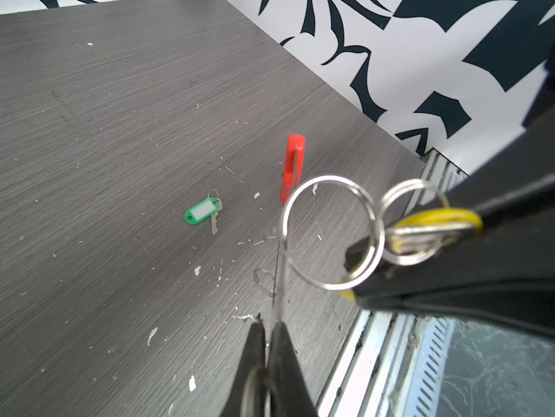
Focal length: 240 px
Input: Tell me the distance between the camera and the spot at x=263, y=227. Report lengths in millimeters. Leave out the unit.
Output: 348
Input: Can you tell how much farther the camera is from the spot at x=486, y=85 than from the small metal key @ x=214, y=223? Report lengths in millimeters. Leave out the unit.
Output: 166
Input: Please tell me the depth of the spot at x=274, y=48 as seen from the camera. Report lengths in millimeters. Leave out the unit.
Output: 595
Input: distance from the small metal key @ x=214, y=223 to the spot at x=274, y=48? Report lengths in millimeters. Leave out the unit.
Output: 488
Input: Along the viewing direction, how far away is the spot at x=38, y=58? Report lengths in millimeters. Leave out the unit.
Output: 348
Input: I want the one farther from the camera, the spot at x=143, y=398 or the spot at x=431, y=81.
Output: spot at x=431, y=81
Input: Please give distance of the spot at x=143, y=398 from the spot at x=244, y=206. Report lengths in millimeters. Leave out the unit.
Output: 226
